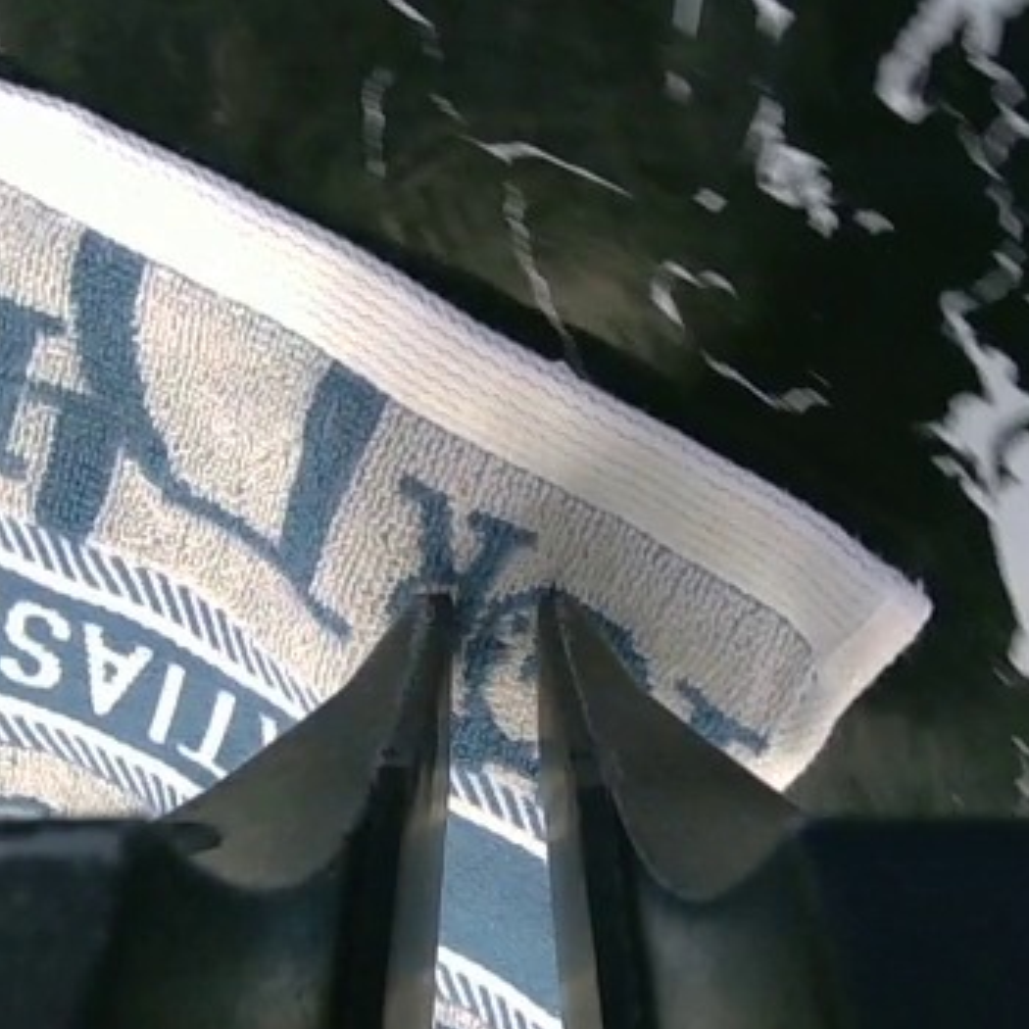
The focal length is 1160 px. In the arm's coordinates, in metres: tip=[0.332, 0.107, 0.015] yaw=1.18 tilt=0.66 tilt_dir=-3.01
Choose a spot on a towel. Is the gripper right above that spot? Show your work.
Towel: at (1, 463)
Spot straight below the gripper: (501, 617)
Gap right in the picture ≈ -0.077 m
Gap up in the picture ≈ 0.015 m
Picture right, in the arm's axes = (cos(yaw), sin(yaw)) = (cos(1.18), sin(1.18)) = (0.381, 0.925)
Picture up, in the arm's axes = (-sin(yaw), cos(yaw)) = (-0.925, 0.381)
Move = gap right × picture right + gap up × picture up = -0.077 × (0.381, 0.925) + 0.015 × (-0.925, 0.381) = (-0.043, -0.066) m
New position = tip + move = (0.332, 0.107) + (-0.043, -0.066) = (0.289, 0.041) m
Distance to move = √((-0.043)² + (-0.066)²) = 0.079 m
Lined up (within 0.02 m)? 0.079 ≥ 0.02, so no
